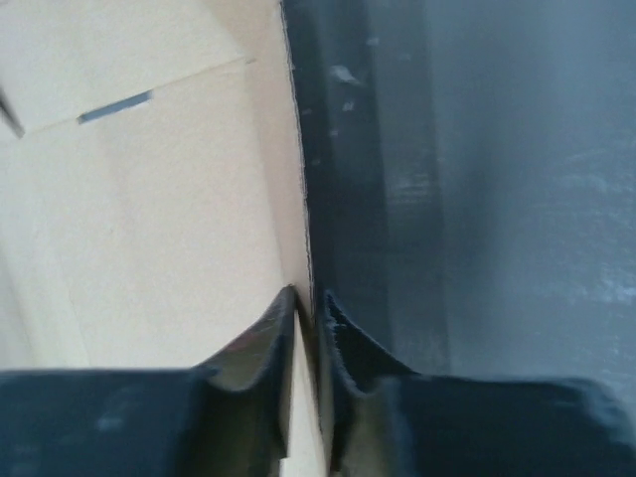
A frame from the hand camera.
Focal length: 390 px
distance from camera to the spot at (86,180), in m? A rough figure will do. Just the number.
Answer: 0.23
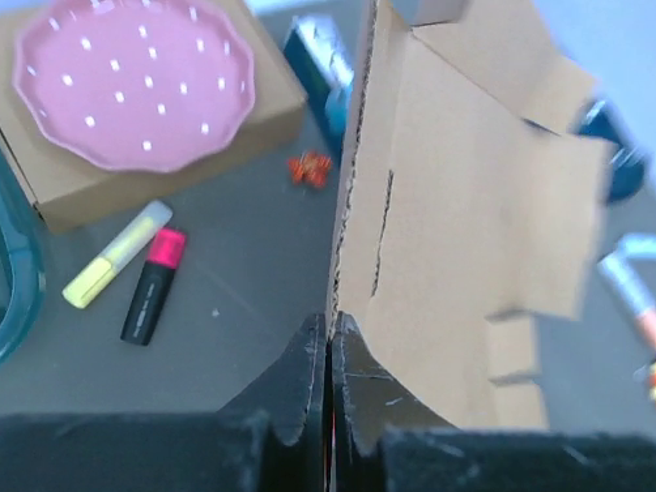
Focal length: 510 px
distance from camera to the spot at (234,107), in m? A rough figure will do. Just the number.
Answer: 0.46
